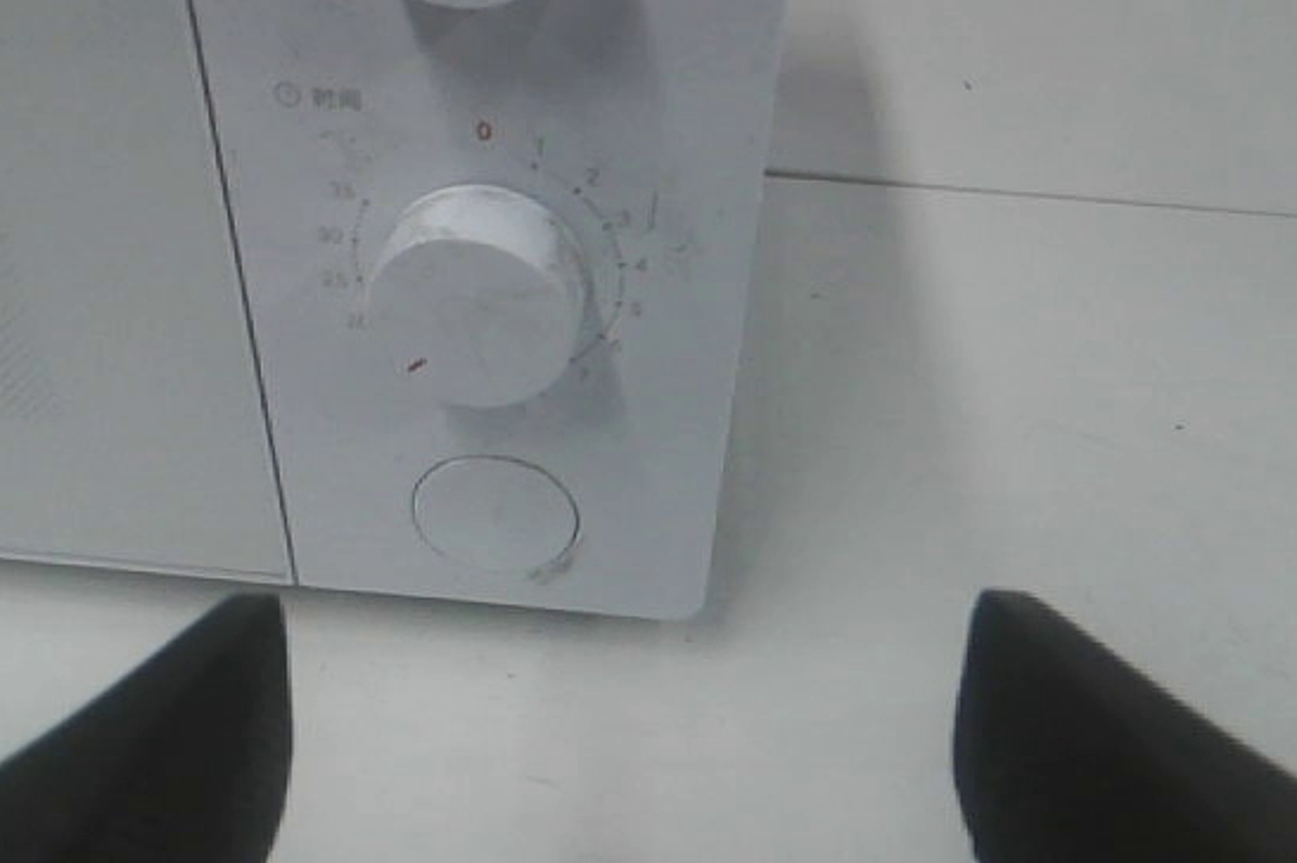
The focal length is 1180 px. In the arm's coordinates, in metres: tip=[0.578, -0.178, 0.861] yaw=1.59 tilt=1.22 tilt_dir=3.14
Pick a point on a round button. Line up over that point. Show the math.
Round button: at (496, 515)
Spot straight below the gripper: below the image
Offset right in the image ~ -0.017 m
Offset up in the image ~ 0.100 m
Image right, in the arm's axes = (cos(yaw), sin(yaw)) = (cos(1.59), sin(1.59)) = (-0.019, 1.000)
Image up, in the arm's axes = (-sin(yaw), cos(yaw)) = (-1.000, -0.019)
Move = offset right * image right + offset up * image up = -0.017 * (-0.019, 1.000) + 0.100 * (-1.000, -0.019) = (-0.100, -0.019) m
Goal = tip + move = (0.578, -0.178) + (-0.100, -0.019) = (0.478, -0.197) m
Distance to move = sqrt((-0.100)**2 + (-0.019)**2) = 0.102 m
Lined up before moving (within 0.02 m)? 0.102 >= 0.02, so no
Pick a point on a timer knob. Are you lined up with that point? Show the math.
Timer knob: at (475, 283)
Spot straight below the gripper: below the image
Offset right in the image ~ -0.021 m
Offset up in the image ~ 0.087 m
Image right, in the arm's axes = (cos(yaw), sin(yaw)) = (cos(1.59), sin(1.59)) = (-0.019, 1.000)
Image up, in the arm's axes = (-sin(yaw), cos(yaw)) = (-1.000, -0.019)
Move = offset right * image right + offset up * image up = -0.021 * (-0.019, 1.000) + 0.087 * (-1.000, -0.019) = (-0.087, -0.023) m
Goal = tip + move = (0.578, -0.178) + (-0.087, -0.023) = (0.491, -0.201) m
Distance to move = sqrt((-0.087)**2 + (-0.023)**2) = 0.090 m
Lined up (within 0.02 m)? 0.090 >= 0.02, so no
